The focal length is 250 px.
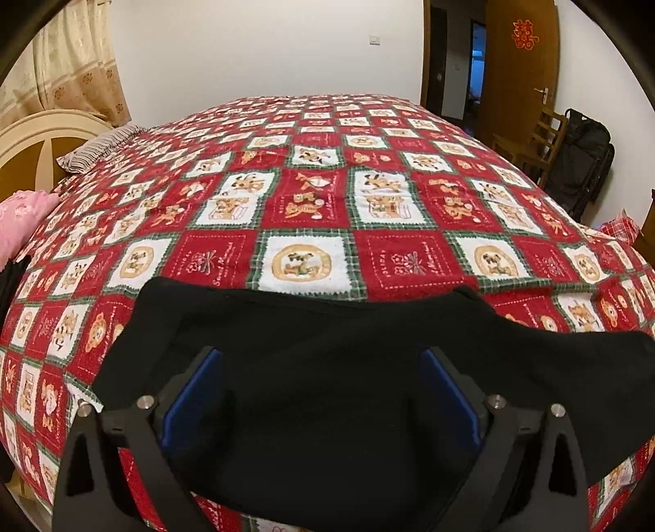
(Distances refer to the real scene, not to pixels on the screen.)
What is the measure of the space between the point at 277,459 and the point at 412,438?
71 mm

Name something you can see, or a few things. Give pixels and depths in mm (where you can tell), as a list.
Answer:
- black bag (581, 164)
- wooden chair (532, 139)
- black pants (328, 368): 138 mm
- striped pillow (98, 147)
- pink cloth (21, 217)

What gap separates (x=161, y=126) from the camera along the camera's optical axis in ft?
3.42

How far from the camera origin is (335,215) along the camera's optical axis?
270 millimetres

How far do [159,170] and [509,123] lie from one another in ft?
8.35

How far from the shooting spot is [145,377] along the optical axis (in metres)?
0.13

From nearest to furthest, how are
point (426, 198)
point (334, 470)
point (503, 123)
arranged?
point (334, 470) → point (426, 198) → point (503, 123)

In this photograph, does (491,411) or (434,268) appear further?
(434,268)

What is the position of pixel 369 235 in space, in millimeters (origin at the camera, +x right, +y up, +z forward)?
(49, 43, 242)

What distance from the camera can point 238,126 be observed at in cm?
63.2

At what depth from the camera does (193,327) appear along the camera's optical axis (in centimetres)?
15.6

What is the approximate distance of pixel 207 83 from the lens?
1.35 metres

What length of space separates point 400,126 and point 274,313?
604mm

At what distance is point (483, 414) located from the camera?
2.37 inches

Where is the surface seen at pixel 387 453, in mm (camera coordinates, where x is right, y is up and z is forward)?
(34, -89, 102)

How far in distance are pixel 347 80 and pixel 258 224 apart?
2.05m

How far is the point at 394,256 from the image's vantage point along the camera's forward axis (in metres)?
0.22
